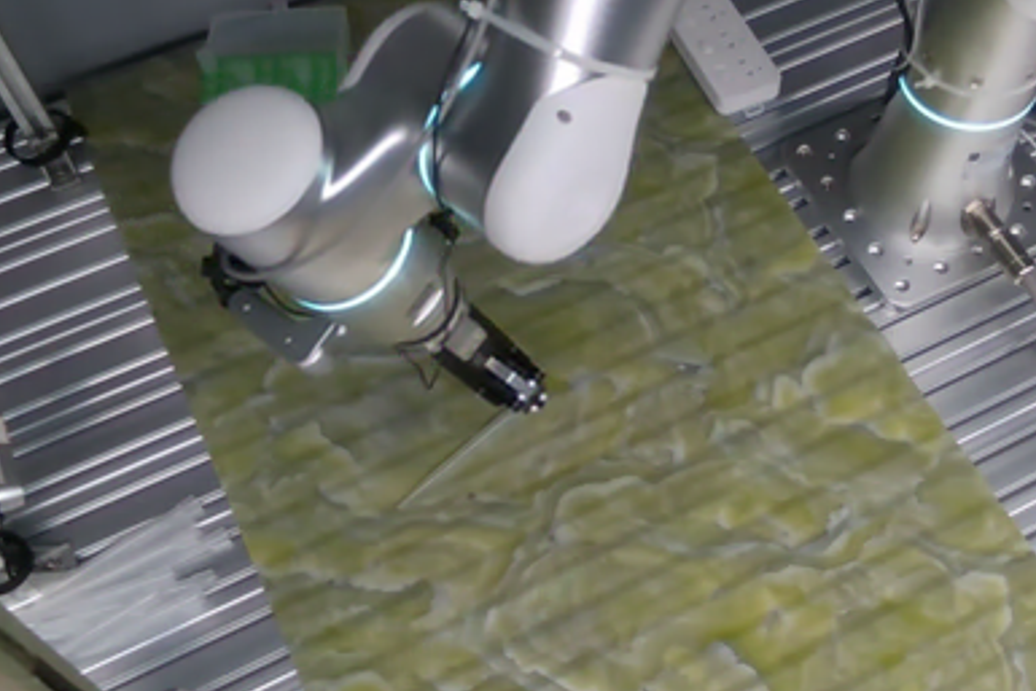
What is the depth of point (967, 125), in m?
1.07
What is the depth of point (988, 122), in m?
1.07
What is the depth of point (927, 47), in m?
1.03
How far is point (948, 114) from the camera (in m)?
1.07
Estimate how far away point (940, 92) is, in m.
1.05
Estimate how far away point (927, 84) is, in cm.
106.0
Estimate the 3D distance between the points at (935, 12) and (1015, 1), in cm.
8.0
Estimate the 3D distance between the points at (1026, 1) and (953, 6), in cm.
6.3
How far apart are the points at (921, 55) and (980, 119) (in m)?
0.08
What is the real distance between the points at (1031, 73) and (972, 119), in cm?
6.1
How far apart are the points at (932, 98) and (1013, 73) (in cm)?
7.3
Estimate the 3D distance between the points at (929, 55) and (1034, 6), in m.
0.10
